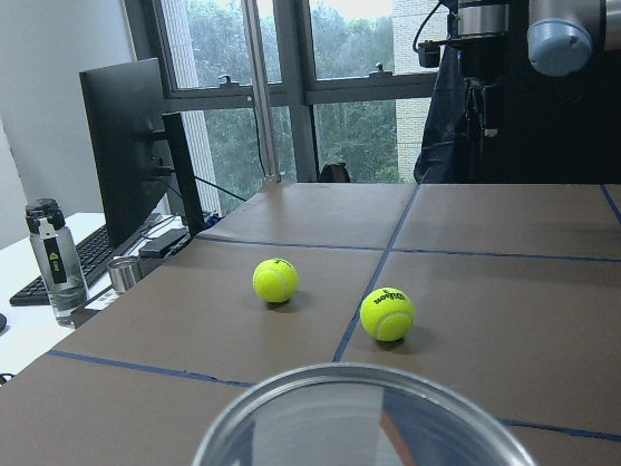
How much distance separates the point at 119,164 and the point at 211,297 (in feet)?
1.144

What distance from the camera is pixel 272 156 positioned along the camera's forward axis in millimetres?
1347

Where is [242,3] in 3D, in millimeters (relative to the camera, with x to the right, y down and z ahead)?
(-161, -542, 1235)

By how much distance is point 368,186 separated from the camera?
1305 millimetres

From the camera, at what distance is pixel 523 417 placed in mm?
514

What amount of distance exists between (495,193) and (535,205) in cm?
10.9

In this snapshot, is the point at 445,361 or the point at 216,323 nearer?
the point at 445,361

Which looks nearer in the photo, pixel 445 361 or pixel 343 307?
pixel 445 361

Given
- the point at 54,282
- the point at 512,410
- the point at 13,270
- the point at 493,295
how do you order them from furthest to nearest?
the point at 13,270 > the point at 54,282 > the point at 493,295 > the point at 512,410

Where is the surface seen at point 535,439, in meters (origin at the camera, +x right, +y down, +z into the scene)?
(0.212, 0.195, 0.484)

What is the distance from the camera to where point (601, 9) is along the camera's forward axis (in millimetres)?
651

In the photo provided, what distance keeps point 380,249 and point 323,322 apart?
0.856 feet

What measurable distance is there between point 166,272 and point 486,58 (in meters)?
0.639

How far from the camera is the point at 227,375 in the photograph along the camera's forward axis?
0.629 metres

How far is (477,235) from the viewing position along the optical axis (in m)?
0.946

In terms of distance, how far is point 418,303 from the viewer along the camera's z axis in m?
0.742

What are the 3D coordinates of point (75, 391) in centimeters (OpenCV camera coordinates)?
(-28.5, 19.3, 62.9)

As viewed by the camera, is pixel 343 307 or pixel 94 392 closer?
pixel 94 392

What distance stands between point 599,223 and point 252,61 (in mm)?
849

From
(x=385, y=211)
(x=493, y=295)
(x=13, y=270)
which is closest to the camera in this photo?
(x=493, y=295)

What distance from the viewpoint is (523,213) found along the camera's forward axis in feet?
3.376

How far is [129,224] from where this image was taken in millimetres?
1027

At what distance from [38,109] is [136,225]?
1.532 metres
